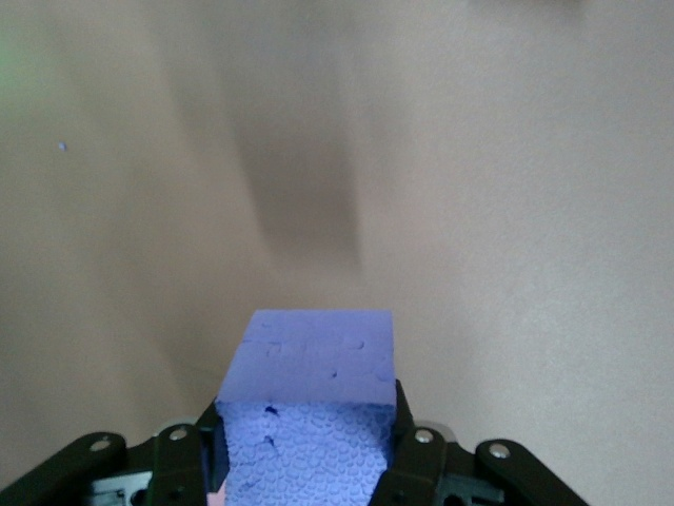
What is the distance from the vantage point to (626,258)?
0.24 m

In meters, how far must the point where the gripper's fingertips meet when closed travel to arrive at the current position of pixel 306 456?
0.04

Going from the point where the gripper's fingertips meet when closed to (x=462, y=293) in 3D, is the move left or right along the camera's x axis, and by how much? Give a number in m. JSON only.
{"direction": "right", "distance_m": 0.092}

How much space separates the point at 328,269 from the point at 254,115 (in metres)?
0.12

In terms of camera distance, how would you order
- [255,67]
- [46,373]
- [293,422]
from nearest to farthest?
[293,422] < [255,67] < [46,373]

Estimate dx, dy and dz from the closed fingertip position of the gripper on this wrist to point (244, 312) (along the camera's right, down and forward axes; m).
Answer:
(-0.063, -0.020, 0.151)

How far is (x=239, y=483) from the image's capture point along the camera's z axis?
130 millimetres

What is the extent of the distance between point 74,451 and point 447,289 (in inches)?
8.73

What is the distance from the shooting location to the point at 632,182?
9.09 inches

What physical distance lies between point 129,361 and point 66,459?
283 mm

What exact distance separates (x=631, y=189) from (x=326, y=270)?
0.19m

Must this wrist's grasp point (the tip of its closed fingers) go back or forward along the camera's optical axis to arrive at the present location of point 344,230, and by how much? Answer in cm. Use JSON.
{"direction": "forward", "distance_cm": 11.3}

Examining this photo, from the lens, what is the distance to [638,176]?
0.23m

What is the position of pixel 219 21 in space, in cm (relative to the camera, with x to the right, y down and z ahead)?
(-7.6, -14.9, 25.6)

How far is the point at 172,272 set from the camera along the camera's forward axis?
1.047 feet

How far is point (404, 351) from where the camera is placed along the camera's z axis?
0.966ft

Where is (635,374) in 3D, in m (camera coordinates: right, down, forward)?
(0.191, 0.076, 0.262)

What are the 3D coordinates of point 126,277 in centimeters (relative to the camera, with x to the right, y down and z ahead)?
(-17.4, 1.6, 33.0)

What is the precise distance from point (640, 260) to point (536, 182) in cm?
7.8

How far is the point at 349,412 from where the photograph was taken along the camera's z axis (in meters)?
0.12

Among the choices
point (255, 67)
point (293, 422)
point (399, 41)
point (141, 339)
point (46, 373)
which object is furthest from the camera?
point (46, 373)

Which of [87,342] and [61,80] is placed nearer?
[61,80]

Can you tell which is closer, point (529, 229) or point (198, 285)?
point (529, 229)

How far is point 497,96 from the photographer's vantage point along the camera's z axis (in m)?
0.23

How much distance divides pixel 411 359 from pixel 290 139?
175mm

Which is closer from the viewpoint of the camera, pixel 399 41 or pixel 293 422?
pixel 293 422

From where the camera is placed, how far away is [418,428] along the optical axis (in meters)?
0.12
